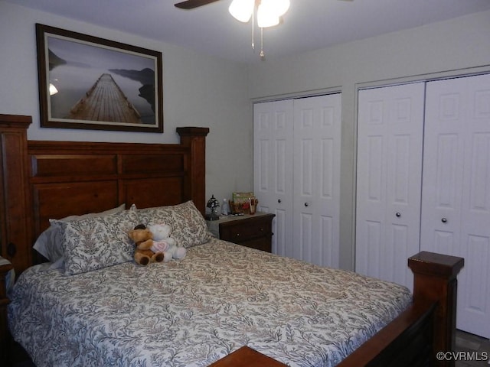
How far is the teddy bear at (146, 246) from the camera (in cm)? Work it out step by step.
Edges: (138, 224), (147, 264)
Physical size ≈ 26.6 cm
Apparent size = √((147 − 138)² + (264 − 224)²) = 41 px
Focal length ≈ 370 px
Distance = focal length × physical size / apparent size = 370 × 26.6 / 41 = 240.0 cm
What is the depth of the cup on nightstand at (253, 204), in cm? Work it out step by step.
Edges: (253, 196), (253, 214)
Physical size ≈ 18.7 cm
Apparent size = 214 − 196 = 18 px
Distance = focal length × physical size / apparent size = 370 × 18.7 / 18 = 384.4 cm
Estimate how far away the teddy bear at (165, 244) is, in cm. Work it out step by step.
Edges: (153, 224), (178, 259)
Physical size ≈ 29.1 cm
Apparent size = √((178 − 153)² + (259 − 224)²) = 43 px
Distance = focal length × physical size / apparent size = 370 × 29.1 / 43 = 250.4 cm
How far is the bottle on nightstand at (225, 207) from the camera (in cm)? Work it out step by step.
Edges: (225, 198), (225, 215)
Physical size ≈ 17.5 cm
Apparent size = 215 − 198 = 17 px
Distance = focal length × physical size / apparent size = 370 × 17.5 / 17 = 380.9 cm
